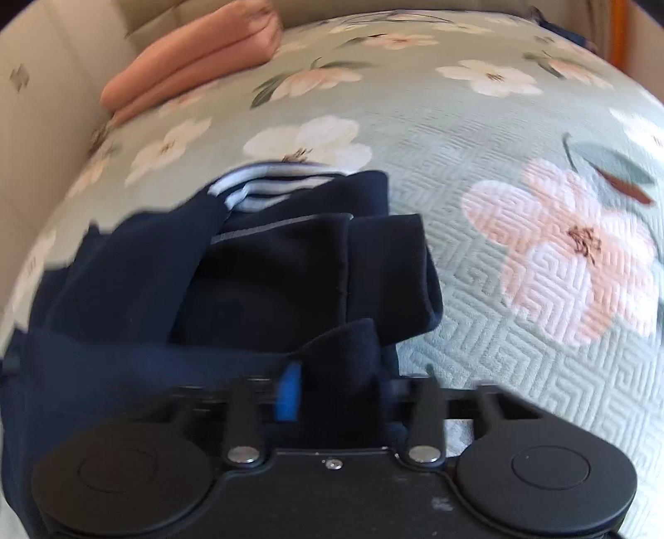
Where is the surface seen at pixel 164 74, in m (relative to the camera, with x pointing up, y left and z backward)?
(0.673, 0.529, -0.670)

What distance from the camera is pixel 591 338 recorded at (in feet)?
0.52

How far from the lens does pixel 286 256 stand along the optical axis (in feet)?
0.69

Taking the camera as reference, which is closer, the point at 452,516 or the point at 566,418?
the point at 452,516

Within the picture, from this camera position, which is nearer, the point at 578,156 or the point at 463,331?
the point at 463,331

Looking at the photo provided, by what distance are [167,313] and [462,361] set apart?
0.665 ft

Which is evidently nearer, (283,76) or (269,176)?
(269,176)

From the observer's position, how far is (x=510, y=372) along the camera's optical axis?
16.5cm

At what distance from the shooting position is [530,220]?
221 mm

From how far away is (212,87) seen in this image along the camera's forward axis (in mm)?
663

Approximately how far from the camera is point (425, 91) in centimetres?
39.9

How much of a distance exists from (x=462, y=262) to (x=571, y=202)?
0.15 metres

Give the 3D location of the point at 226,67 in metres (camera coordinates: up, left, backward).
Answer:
(0.656, 0.319, -0.687)

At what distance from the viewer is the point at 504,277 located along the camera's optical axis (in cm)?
19.9

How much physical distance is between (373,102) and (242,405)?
0.46 meters

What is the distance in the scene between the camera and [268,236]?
0.22 meters

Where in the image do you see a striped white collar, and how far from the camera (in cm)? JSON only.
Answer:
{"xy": [265, 184], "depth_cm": 27.5}

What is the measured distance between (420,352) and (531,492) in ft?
0.48
